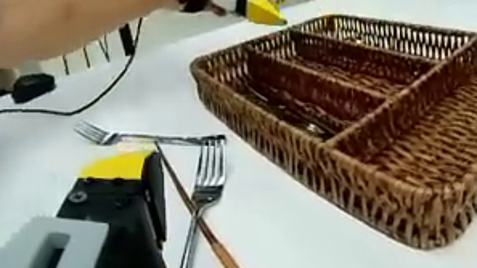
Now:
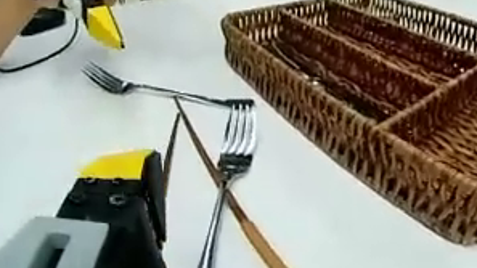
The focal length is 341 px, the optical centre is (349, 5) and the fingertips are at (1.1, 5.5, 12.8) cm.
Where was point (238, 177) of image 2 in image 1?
[210, 205]
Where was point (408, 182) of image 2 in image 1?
[359, 193]
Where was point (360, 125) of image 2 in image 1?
[307, 145]
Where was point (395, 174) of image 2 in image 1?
[347, 187]
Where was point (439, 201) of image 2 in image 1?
[389, 208]
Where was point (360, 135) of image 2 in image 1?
[310, 154]
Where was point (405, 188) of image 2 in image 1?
[358, 199]
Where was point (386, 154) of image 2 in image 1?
[334, 169]
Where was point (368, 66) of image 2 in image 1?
[327, 88]
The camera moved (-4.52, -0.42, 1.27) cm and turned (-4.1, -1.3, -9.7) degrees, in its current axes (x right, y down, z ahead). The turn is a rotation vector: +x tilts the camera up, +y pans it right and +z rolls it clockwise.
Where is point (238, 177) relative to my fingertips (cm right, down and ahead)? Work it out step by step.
In image 1: (210, 205)
Lens distortion: too large to triangulate
Depth by eye ≈ 21.3 cm
Right of the camera ≈ -8.0 cm
Down from the camera ≈ 12.3 cm
From the fingertips = (right, down, depth) − fingertips = (-8.0, 12.3, 21.3) − (1.1, 5.5, 12.8) = (-9.1, 6.8, 8.5) cm
Between the fingers? no
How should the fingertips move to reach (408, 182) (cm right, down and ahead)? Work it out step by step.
In image 1: (359, 193)
Lens distortion: too large to triangulate
Depth by eye ≈ 18.6 cm
Right of the camera ≈ 3.6 cm
Down from the camera ≈ 10.8 cm
From the fingertips = (right, down, depth) − fingertips = (3.6, 10.8, 18.6) − (1.1, 5.5, 12.8) = (2.5, 5.3, 5.8) cm
Between the fingers? no
